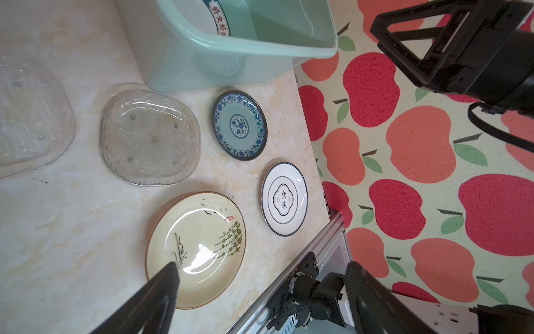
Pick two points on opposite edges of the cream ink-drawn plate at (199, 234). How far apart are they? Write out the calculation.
Physical size: about 17.5 cm
Opposite edges: (164, 214), (231, 281)
Apparent size = sqrt((231 - 164)^2 + (281 - 214)^2) = 95 px
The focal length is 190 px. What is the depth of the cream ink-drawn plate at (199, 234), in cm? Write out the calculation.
Distance = focal length * physical size / apparent size = 190 * 17.5 / 95 = 35.0 cm
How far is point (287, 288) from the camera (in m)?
0.47
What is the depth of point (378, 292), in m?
0.07
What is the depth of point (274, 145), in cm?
51.2
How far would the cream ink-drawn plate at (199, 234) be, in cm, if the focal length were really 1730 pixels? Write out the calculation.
Distance = focal length * physical size / apparent size = 1730 * 17.5 / 95 = 318.7 cm
